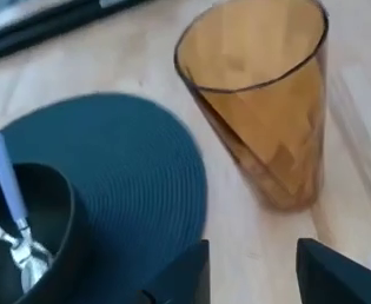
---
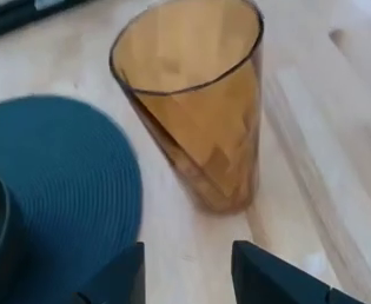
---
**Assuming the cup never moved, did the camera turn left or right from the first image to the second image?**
Right

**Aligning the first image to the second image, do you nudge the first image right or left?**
Left

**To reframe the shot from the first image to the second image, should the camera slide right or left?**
Right

